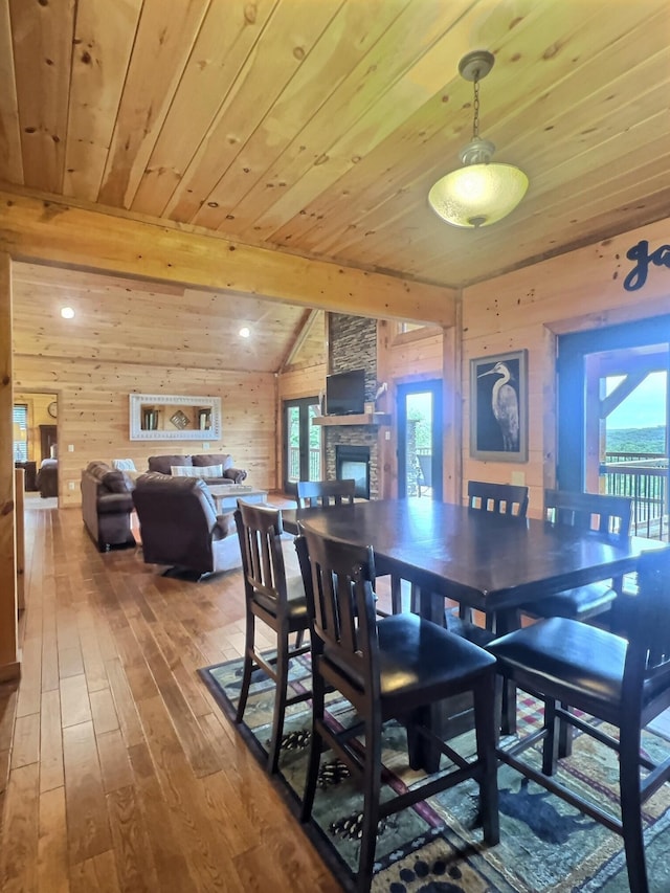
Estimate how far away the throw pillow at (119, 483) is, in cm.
546.9
